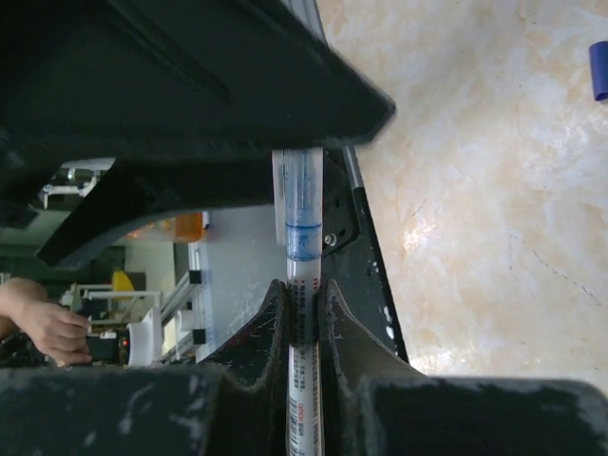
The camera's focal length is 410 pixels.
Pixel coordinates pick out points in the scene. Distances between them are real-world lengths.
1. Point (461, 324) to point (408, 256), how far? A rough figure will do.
Approximately 7 cm
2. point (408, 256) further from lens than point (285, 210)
Yes
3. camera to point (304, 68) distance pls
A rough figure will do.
Approximately 9 cm
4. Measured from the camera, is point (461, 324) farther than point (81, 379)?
Yes
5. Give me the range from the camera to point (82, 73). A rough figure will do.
Approximately 9 cm
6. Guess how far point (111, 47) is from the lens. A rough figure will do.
Approximately 9 cm
